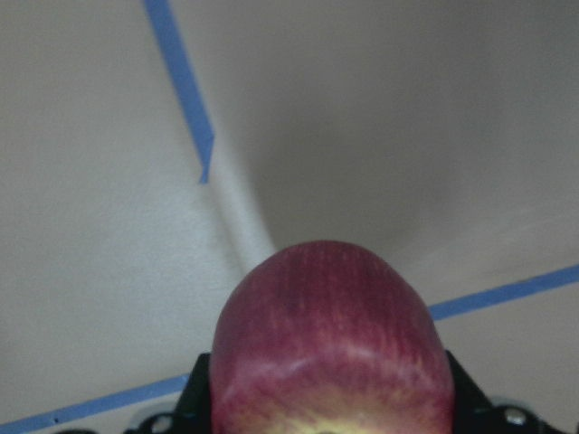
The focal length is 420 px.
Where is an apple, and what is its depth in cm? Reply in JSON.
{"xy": [328, 347], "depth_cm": 11.7}
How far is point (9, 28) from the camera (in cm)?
16.7
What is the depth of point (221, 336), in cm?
13.6
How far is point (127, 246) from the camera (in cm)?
20.0
